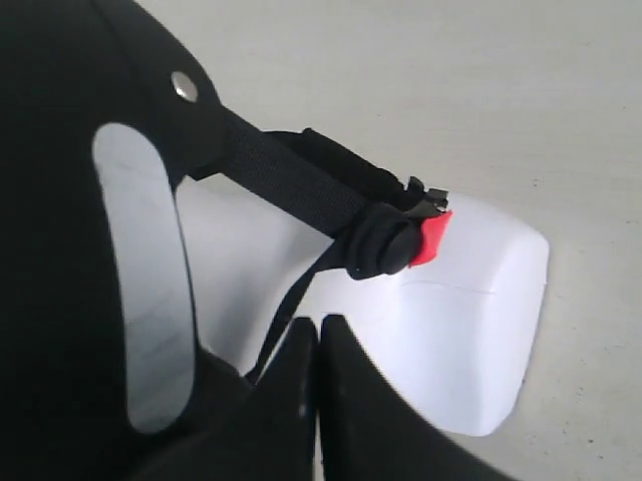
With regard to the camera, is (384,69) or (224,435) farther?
(384,69)

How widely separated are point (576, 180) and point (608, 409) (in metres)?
0.129

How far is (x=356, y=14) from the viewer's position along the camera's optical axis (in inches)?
18.19

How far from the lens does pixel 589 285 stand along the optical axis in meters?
0.284

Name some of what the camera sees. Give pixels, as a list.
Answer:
- chin strap [290, 180]

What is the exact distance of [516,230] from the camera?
260 mm

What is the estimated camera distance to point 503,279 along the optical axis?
0.841 feet

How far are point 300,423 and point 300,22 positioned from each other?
522 millimetres

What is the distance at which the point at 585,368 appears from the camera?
28.1cm

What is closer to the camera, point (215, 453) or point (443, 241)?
point (215, 453)

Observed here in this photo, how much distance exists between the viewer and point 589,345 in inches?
11.07

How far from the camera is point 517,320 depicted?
0.874 ft

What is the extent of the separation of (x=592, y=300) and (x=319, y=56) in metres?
0.343

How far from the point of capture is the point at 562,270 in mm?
296

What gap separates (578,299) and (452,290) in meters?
0.084

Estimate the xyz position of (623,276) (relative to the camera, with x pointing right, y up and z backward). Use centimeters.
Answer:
(16.5, -3.0, -27.1)

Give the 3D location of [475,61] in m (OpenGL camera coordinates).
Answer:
(0.113, 0.115, -0.358)

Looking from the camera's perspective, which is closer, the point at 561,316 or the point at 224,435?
the point at 224,435
